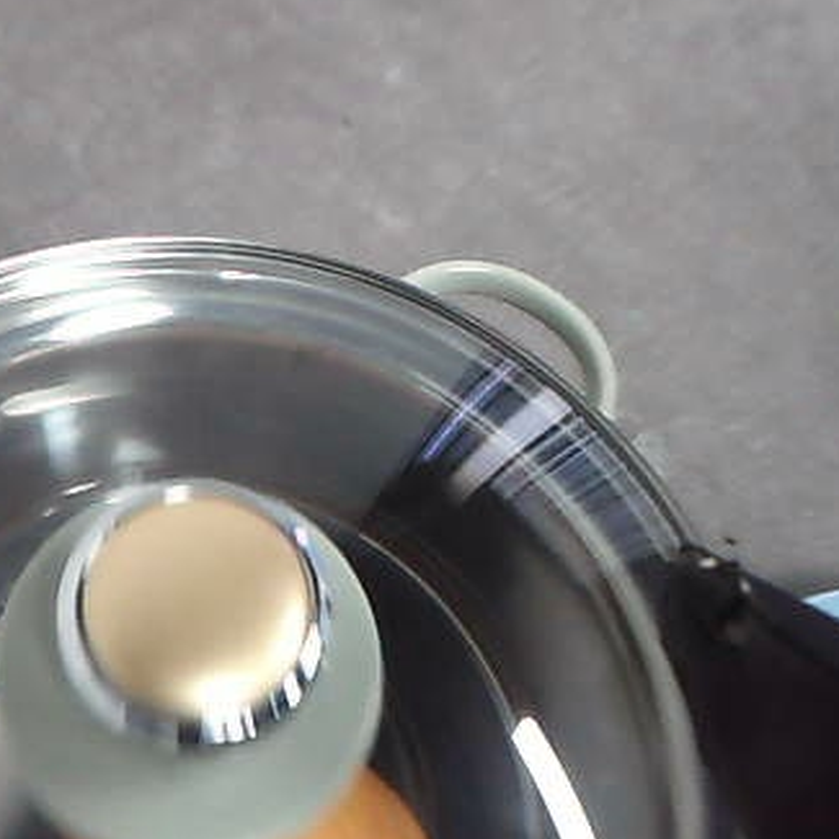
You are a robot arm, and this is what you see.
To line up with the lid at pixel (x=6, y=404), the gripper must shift left.
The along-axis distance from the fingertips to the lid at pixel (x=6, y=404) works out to 16 centimeters.
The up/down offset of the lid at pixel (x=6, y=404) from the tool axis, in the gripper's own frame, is 4 centimeters down.
